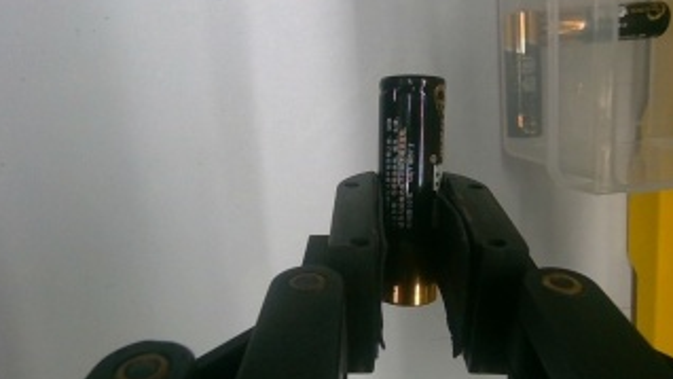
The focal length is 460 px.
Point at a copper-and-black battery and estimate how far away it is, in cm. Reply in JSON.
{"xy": [411, 94], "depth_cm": 9.6}
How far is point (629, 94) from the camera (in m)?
0.225
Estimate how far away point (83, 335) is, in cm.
21.5
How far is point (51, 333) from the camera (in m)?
0.213
